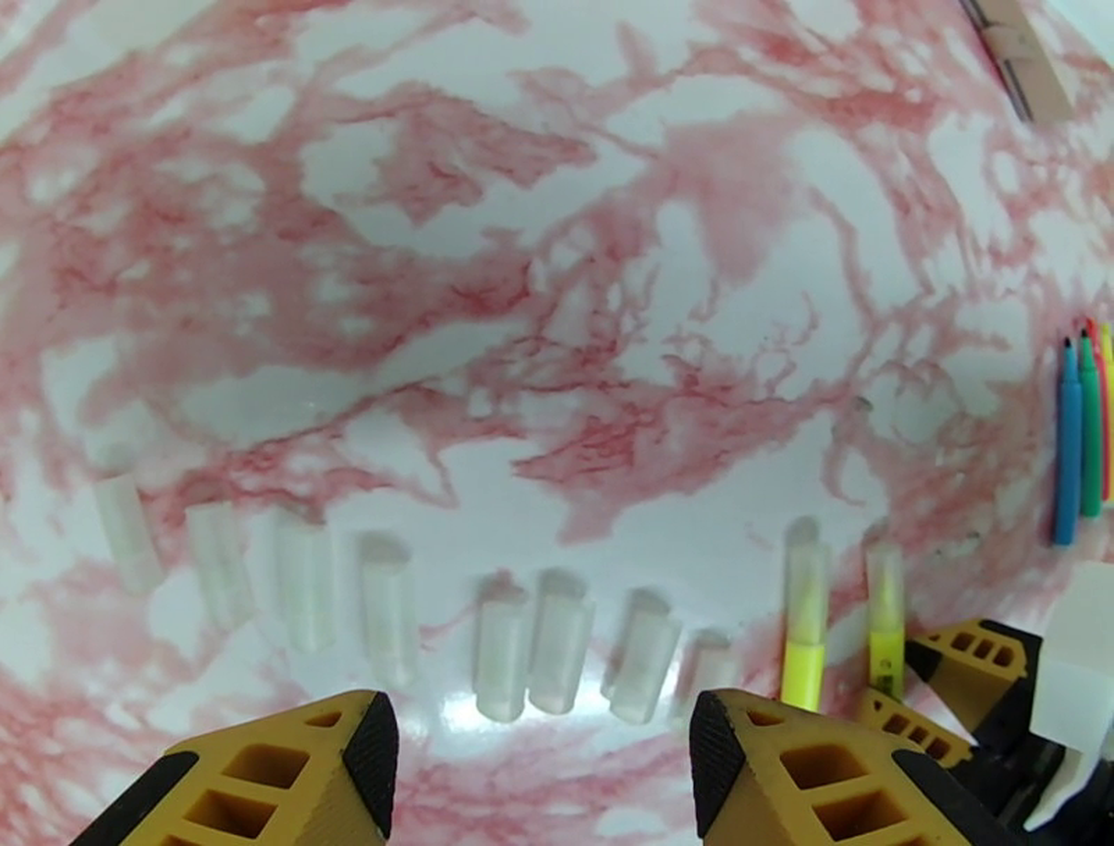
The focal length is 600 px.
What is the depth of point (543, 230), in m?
0.167
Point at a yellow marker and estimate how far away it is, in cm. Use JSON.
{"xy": [883, 557], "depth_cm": 20.4}
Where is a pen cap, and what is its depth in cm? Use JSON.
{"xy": [504, 639], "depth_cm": 17.4}
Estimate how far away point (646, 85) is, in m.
0.170
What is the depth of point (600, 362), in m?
0.174
